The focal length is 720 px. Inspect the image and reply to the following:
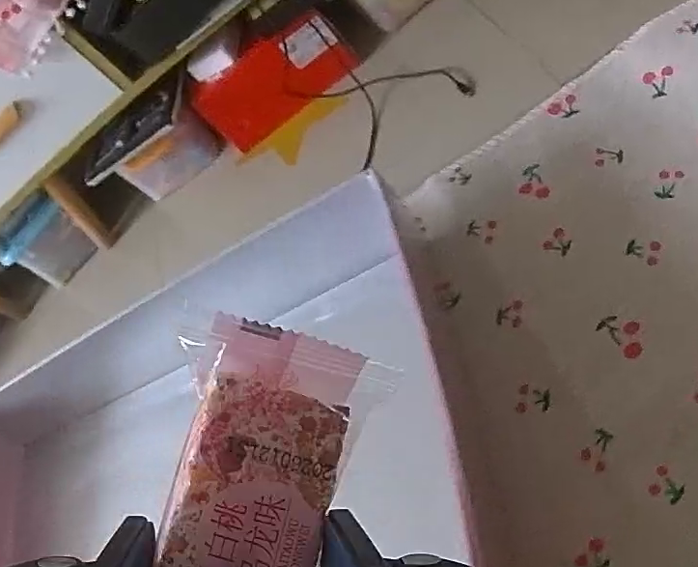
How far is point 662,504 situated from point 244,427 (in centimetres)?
13.1

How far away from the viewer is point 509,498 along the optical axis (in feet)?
0.72

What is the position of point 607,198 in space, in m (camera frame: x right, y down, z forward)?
(0.099, -0.034, 0.262)

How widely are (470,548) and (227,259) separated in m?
0.16

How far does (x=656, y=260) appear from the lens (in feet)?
0.78

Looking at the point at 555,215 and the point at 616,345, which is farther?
the point at 555,215

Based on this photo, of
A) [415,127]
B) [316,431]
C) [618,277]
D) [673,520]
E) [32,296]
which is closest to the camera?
[316,431]

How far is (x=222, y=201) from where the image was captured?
3.447 feet

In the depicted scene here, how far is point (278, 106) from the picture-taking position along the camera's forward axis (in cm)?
104.1

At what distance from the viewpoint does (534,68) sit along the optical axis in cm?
83.6

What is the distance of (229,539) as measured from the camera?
0.405 feet

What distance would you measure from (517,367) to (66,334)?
1010 millimetres

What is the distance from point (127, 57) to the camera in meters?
0.95

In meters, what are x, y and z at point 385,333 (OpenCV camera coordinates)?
(0.015, 0.020, 0.283)

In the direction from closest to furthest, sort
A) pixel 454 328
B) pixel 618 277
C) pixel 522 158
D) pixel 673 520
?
pixel 673 520 < pixel 618 277 < pixel 454 328 < pixel 522 158

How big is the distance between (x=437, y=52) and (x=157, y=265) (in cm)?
51.5

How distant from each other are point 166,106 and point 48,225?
0.30m

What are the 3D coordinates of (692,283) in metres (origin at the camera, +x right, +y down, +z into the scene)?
(0.117, -0.002, 0.224)

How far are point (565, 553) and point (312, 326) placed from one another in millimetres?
148

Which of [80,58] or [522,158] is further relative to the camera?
[80,58]

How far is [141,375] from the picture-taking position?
33.3 centimetres

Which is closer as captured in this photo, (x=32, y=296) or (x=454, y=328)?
(x=454, y=328)

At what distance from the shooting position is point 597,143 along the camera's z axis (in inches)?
10.97
